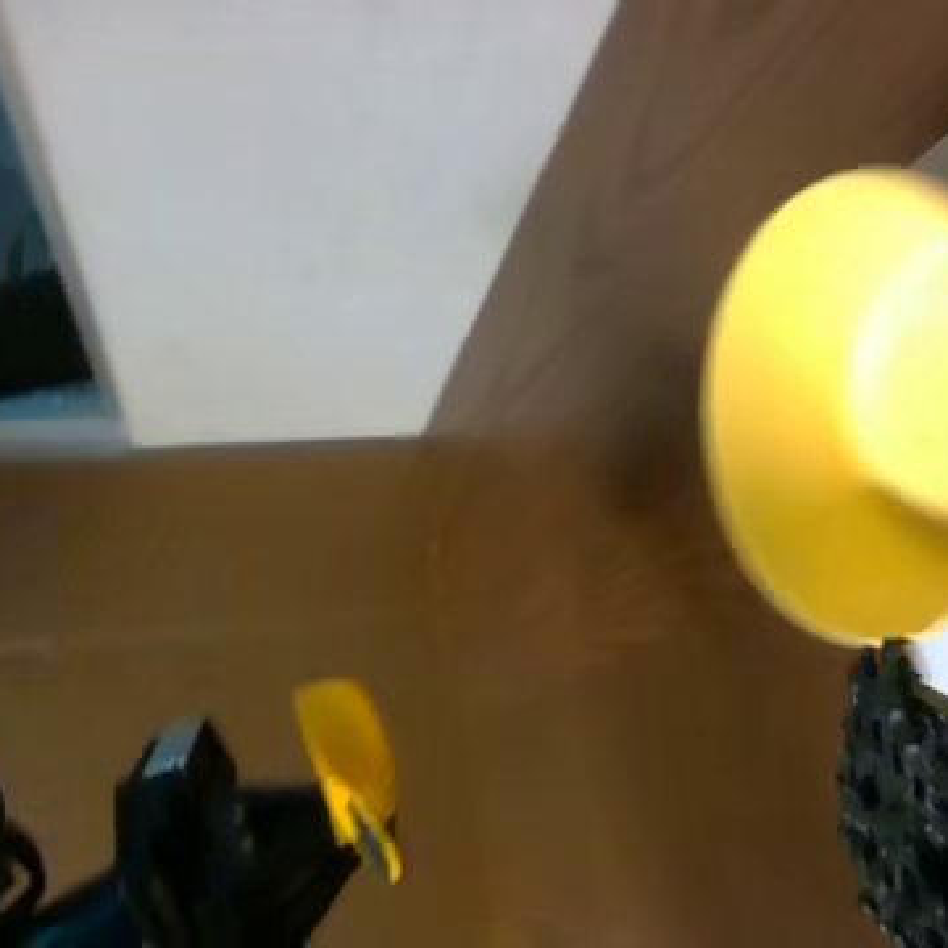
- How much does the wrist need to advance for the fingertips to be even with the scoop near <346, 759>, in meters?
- Approximately 0.177 metres.
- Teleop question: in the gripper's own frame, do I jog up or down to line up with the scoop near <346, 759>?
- The gripper should go down.
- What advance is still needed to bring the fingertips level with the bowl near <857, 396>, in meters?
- 0.179 metres or so.
